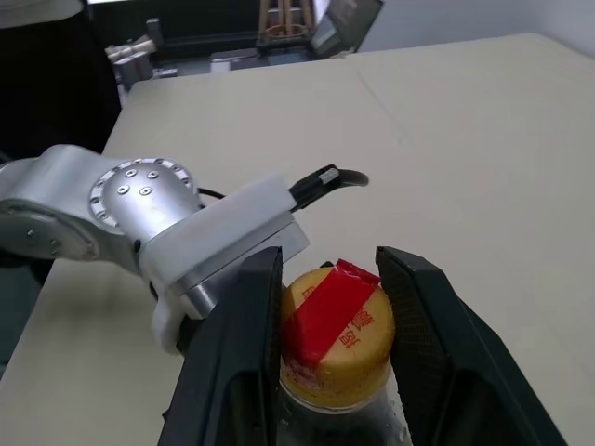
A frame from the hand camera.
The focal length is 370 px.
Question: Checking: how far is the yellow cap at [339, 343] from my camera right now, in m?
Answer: Its depth is about 0.081 m.

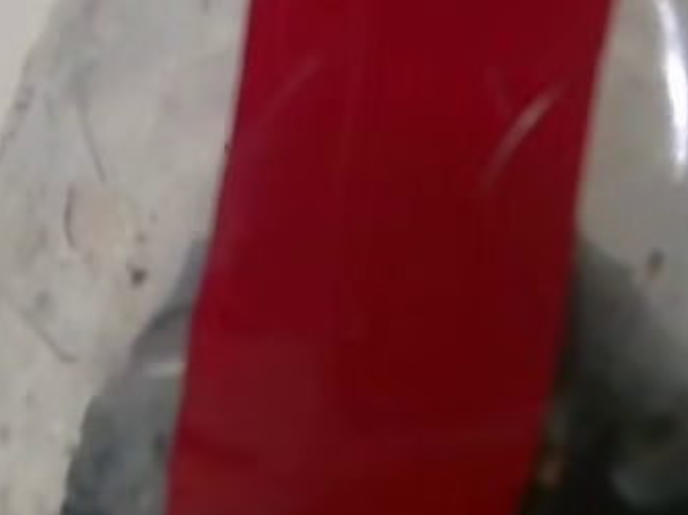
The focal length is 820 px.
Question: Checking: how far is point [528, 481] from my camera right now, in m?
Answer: Its depth is about 0.083 m.

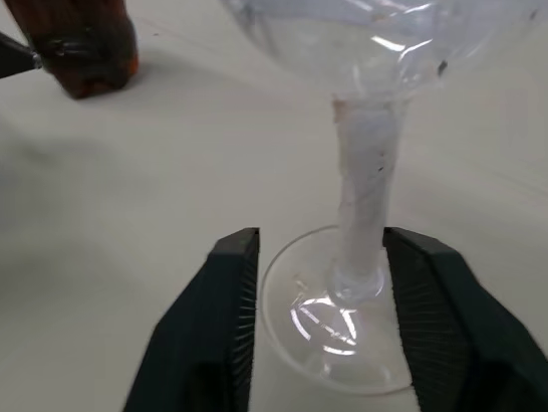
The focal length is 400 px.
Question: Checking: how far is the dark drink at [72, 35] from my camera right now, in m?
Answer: Its depth is about 0.251 m.

